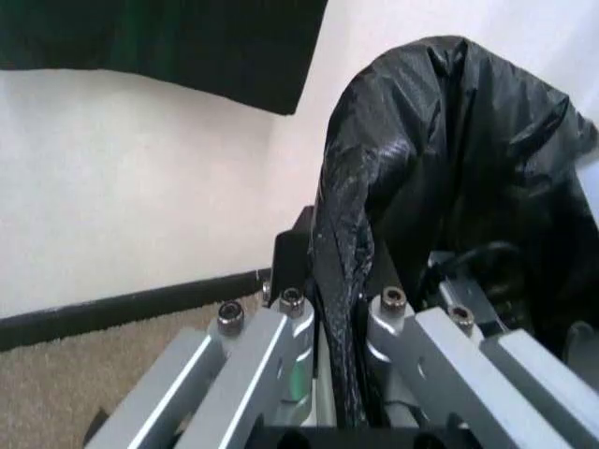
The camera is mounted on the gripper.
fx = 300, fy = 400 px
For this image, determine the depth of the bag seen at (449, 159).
15.6 centimetres.
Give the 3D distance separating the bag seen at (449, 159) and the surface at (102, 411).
51.1 centimetres.
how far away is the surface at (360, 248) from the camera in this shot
10.4 centimetres.
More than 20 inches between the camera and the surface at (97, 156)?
No.
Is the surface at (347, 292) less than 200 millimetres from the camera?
Yes.
